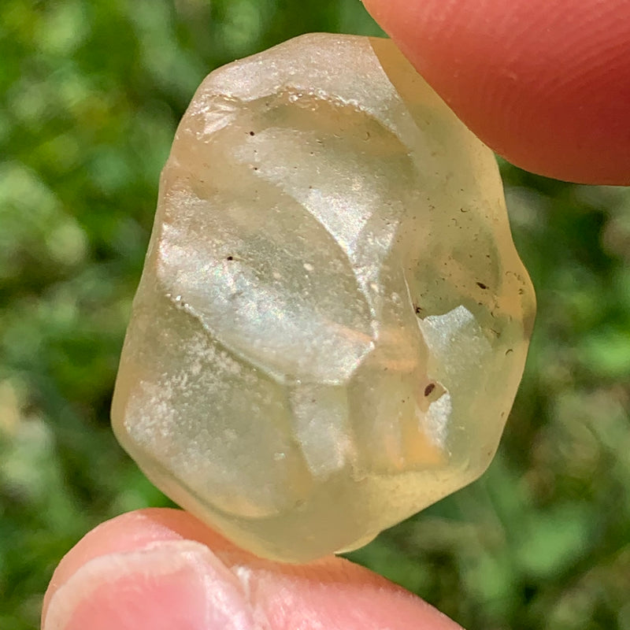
Determine whether the libyan desert glass @ 320,302 is wider than 1 cm. (Y/N) -> Y
please estimate depth for the libyan desert glass @ 320,302
Tell me briefly. -> About 6.7 cm.
